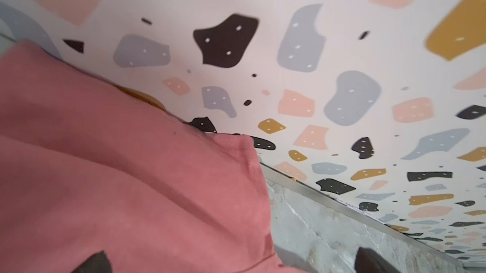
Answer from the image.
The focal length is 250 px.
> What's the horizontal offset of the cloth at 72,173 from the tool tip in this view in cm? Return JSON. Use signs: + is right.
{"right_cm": -8.6}
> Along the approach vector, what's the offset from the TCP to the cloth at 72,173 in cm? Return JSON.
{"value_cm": 5.0}
